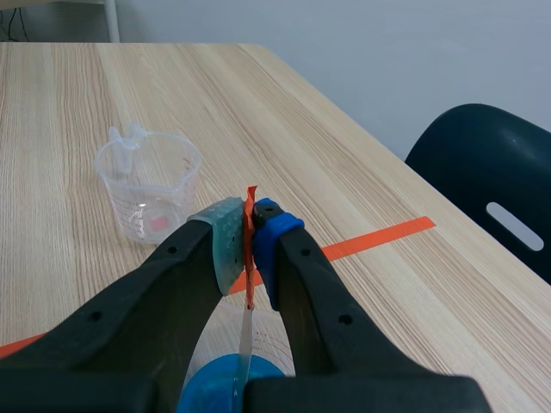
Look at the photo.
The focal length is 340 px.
- Distance from the surface at (417, 292) to the surface at (76, 120)? Give it in centimeters. Tell me briefly.
- Somewhere around 50.9 centimetres.
- Based on this photo, what's the distance between the surface at (439, 175) and the surface at (341, 79)? Give it in centimeters. Tell me briefly.
- Roughly 39.6 centimetres in a straight line.
- What's the depth of the surface at (439, 175) in this frame? Give it in centimeters. Tell me briefly.
- Close to 66.6 centimetres.
- distance from the surface at (95, 100) to the surface at (214, 15)? Give it in centimeters. Tell me briefly.
- Straight line: 57.6 centimetres.
